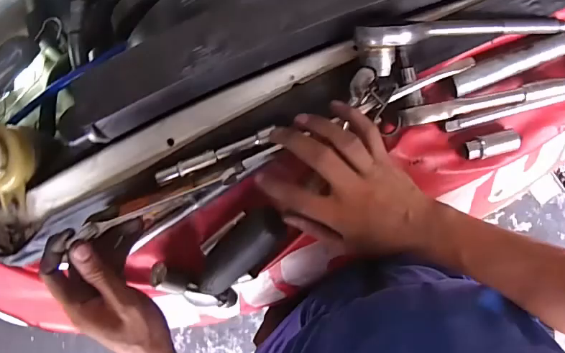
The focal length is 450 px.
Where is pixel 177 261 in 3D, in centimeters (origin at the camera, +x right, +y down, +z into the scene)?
(-11.7, 9.2, 47.3)

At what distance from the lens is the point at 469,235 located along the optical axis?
0.373 m

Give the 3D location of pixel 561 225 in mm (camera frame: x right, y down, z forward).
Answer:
(1272, 247, 1757)

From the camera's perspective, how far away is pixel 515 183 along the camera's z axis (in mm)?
566

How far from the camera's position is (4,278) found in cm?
64.1

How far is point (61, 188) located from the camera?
0.449 m

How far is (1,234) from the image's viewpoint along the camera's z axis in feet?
1.457

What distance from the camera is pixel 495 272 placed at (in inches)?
14.64

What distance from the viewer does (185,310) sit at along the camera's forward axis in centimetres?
62.7

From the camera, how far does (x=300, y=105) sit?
424 mm

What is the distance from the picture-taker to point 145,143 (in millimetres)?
438
